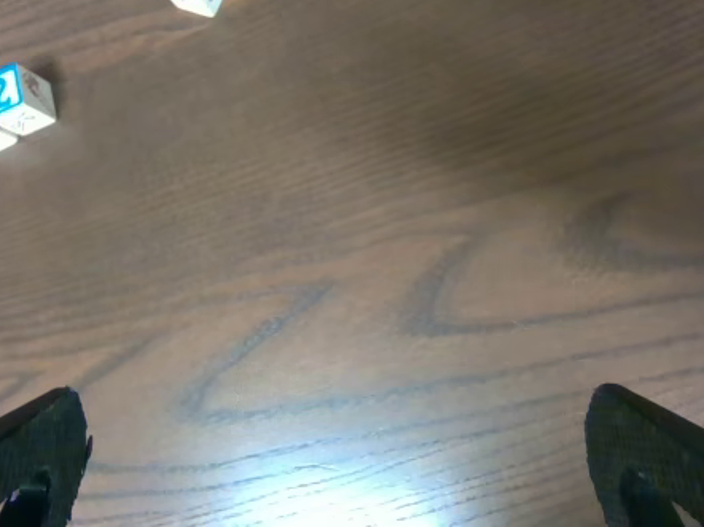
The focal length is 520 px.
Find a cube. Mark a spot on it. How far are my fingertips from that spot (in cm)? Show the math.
Where the fingertips would meet: at (327, 428), depth: about 9.5 cm
Cube: at (16, 91), depth: about 31.2 cm
Ahead = object depth - fingertip depth = 31.2 - 9.5 = 21.7 cm
Right of the fingertips: about -18.9 cm
Down from the fingertips: about -12.4 cm
Straight-line distance = sqrt(ahead^2 + right^2 + down^2) = sqrt(21.7^2 + (-18.9)^2 + (-12.4)^2) = 31.3 cm
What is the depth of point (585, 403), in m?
0.250
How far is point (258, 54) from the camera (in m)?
0.317
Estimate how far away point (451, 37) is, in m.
0.292
